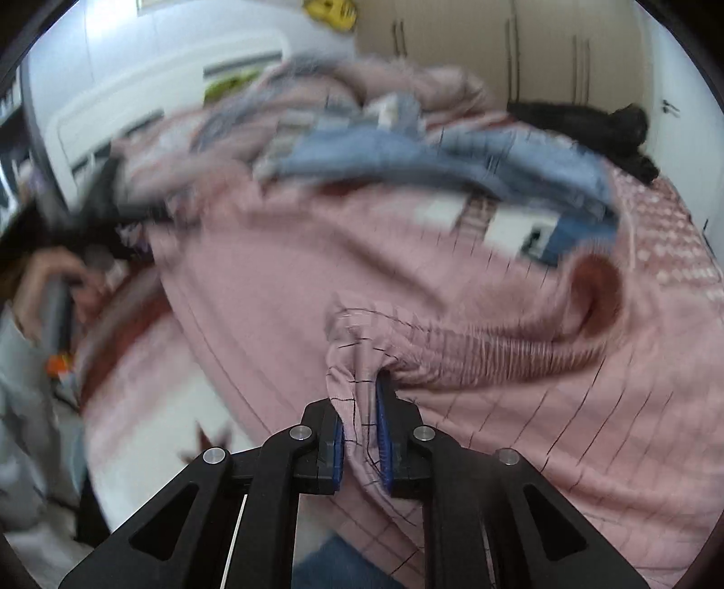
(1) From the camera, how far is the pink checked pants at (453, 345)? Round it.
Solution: The depth is 0.13 metres.
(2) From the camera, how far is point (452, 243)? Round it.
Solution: The depth is 0.21 metres.
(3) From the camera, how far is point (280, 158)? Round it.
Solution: The depth is 0.45 metres.
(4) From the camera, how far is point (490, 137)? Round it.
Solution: The depth is 0.27 metres.
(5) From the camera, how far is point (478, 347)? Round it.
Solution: The depth is 0.13 metres.
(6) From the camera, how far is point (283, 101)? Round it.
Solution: The depth is 0.59 metres.
